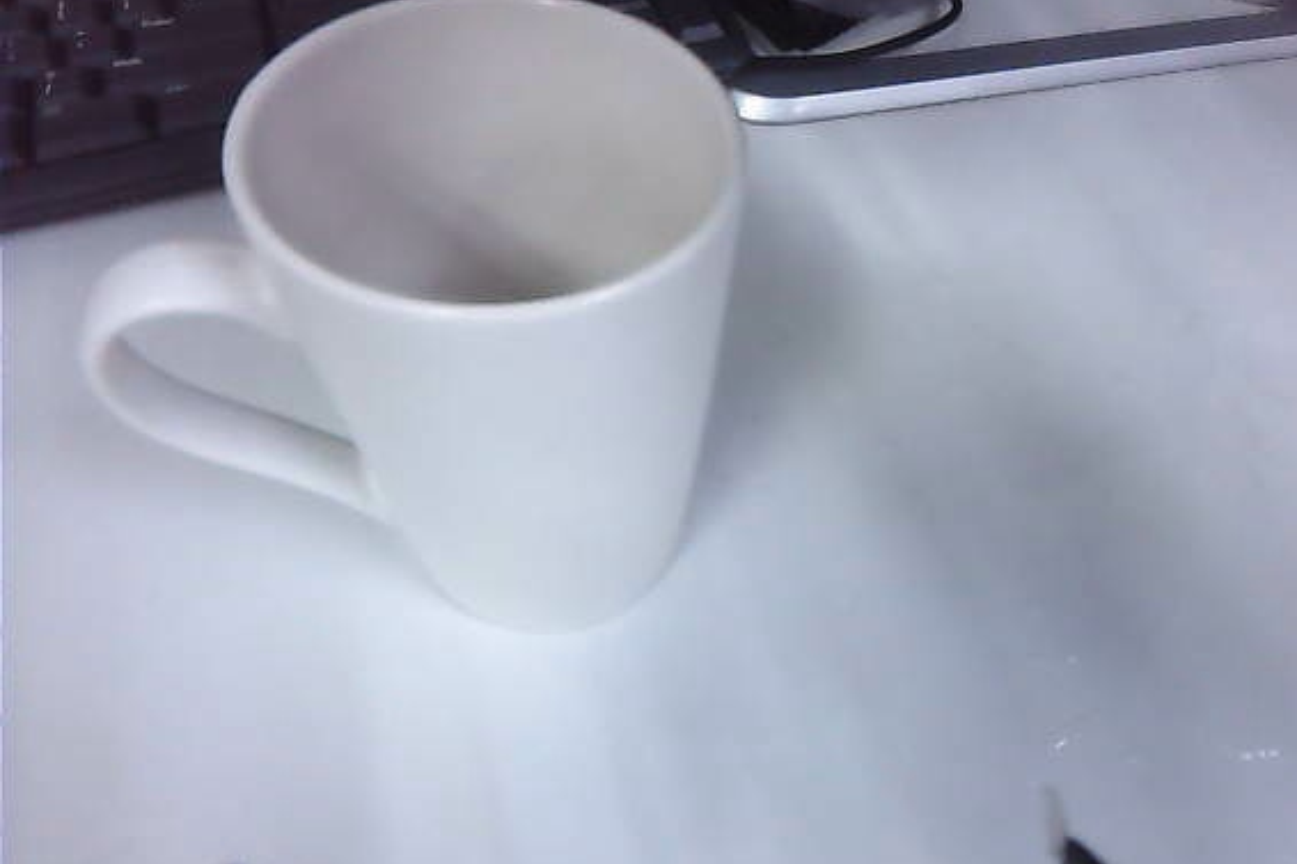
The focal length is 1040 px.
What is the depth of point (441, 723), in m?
0.24
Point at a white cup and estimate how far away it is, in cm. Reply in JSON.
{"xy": [486, 184], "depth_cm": 22.3}
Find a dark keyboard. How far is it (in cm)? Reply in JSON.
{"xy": [140, 24], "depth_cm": 33.4}
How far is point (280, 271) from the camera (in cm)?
16.1
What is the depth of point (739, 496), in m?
0.28
